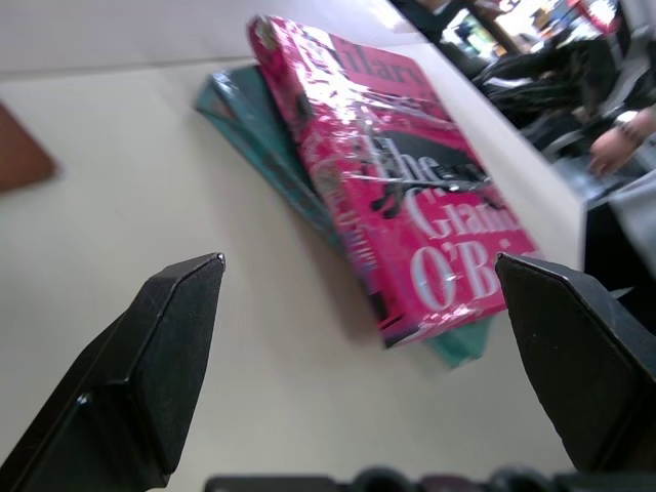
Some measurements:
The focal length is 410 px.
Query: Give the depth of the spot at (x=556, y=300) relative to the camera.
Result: I'd say 8 centimeters.
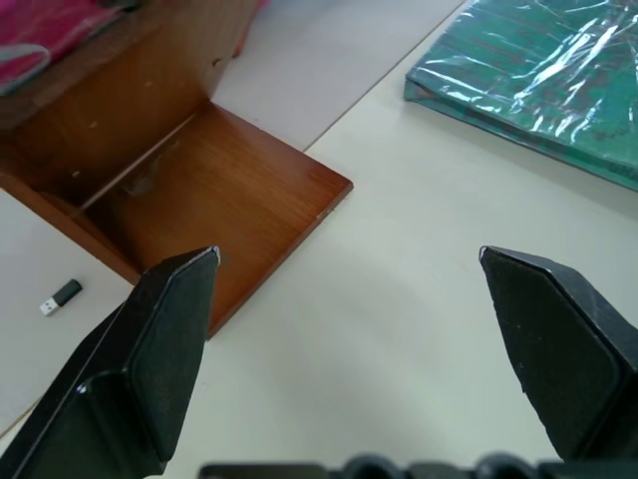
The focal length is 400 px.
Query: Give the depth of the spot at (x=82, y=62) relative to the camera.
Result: I'd say 16 centimeters.
